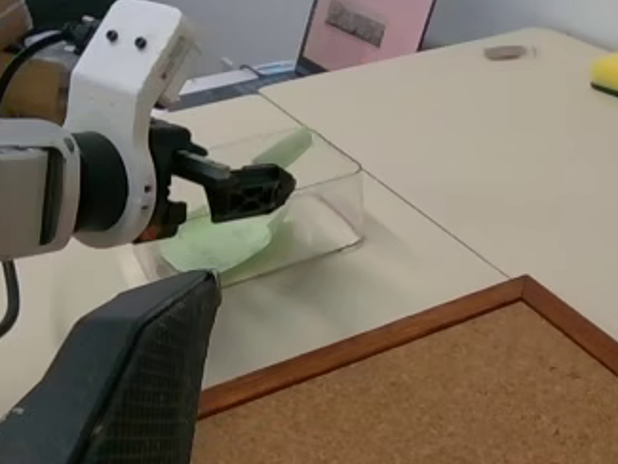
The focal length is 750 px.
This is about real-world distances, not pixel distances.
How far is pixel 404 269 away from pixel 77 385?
0.426 metres

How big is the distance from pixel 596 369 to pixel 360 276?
167mm

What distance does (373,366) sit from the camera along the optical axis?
387mm

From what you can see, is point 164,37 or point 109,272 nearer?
point 164,37

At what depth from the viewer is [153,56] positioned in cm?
35.0

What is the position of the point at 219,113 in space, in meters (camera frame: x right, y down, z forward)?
(-0.089, -0.121, 0.772)

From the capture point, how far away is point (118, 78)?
1.146 feet

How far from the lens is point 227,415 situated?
36.6cm

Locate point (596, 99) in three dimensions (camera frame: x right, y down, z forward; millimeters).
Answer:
(284, -130, 715)

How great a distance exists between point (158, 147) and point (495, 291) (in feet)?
0.673

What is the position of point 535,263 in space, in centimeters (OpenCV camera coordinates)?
(14.7, 2.1, 47.6)

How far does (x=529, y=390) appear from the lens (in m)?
0.359

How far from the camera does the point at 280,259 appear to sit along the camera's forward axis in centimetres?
50.6

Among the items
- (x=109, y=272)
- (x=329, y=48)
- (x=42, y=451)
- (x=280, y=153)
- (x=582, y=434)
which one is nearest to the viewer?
(x=42, y=451)

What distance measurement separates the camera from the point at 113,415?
0.068m

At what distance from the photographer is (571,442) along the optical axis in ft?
1.075

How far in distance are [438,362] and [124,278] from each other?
0.219 m

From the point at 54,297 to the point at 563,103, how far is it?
49.7 centimetres

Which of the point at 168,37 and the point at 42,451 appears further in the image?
the point at 168,37

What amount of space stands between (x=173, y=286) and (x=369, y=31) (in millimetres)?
1076

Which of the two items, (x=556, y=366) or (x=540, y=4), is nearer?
(x=556, y=366)

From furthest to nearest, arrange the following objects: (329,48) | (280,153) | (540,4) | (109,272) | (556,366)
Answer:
(329,48), (540,4), (109,272), (280,153), (556,366)

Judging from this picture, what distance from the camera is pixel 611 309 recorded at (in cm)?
42.6
